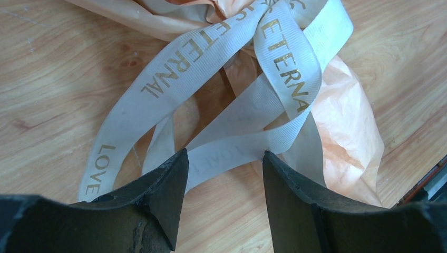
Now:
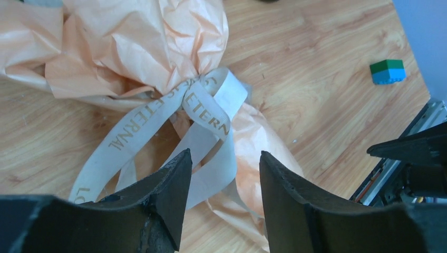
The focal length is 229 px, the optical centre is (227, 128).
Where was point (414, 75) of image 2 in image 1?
out of view
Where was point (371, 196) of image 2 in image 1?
[438, 185]
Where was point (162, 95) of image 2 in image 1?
[226, 17]
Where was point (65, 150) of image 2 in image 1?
[85, 93]
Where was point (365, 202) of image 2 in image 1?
[430, 191]
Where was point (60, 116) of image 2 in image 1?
[78, 46]
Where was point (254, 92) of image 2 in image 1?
hidden
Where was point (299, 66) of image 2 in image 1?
[384, 11]
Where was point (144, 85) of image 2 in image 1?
[198, 0]
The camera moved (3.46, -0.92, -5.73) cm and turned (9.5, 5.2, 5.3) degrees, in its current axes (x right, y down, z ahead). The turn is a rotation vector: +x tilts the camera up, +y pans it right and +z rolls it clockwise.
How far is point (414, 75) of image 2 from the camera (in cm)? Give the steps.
Match in image 1: out of view, so can't triangulate
Depth by eye: about 55.0 cm
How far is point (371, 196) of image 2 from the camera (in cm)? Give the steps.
Match in image 1: (438, 185)
Lens distortion: small
With the camera's turn undone = (438, 185) rotated by (-9.5, -5.2, -5.3) degrees = (417, 202)
Shift in x = 417 - 371 = 46 px
Pixels from centre = 417 - 227 = 190 px
Depth = (focal length * move right - pixels from centre * move ahead) / shift = (229 * 3.46 - 190 * (-5.73)) / 46 = (792.34 - (-1088.7)) / 46 = 1881.04 / 46 = 40.9 cm
